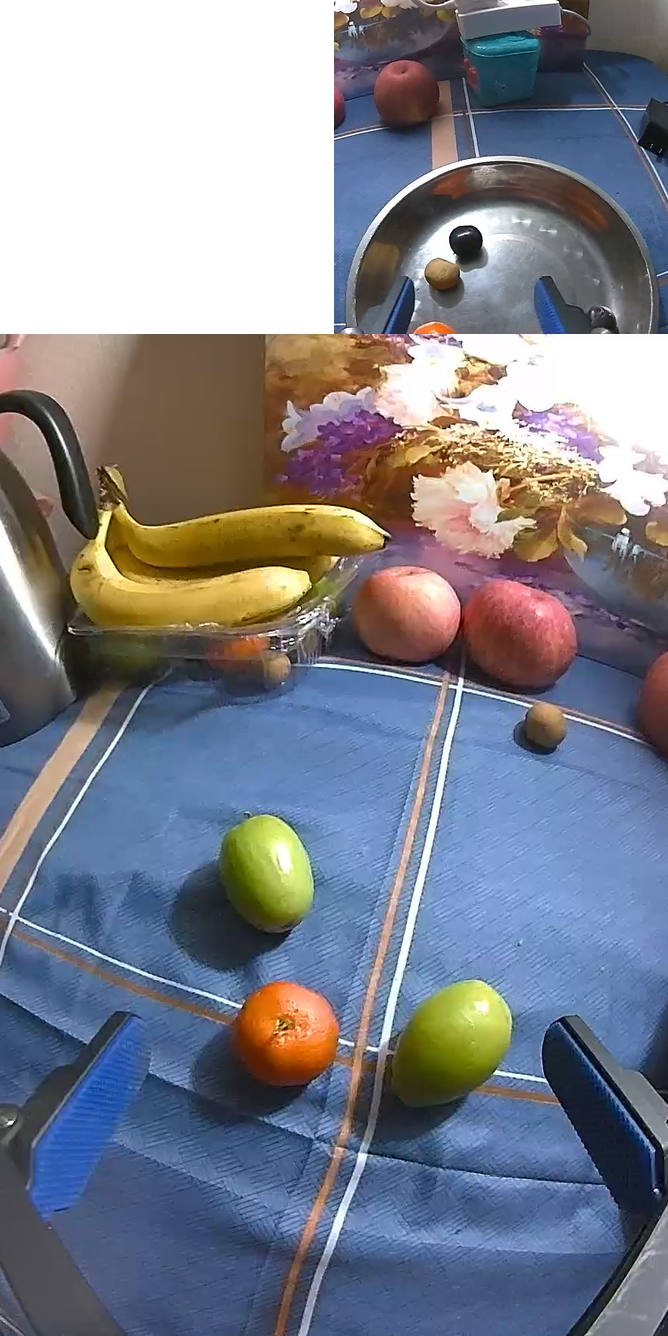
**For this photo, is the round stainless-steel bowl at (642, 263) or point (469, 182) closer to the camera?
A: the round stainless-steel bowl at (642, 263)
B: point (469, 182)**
A

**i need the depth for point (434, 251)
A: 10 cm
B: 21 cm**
B

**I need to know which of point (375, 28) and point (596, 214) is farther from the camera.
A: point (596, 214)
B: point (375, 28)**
B

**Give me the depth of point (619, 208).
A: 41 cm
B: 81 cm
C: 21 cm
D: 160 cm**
C

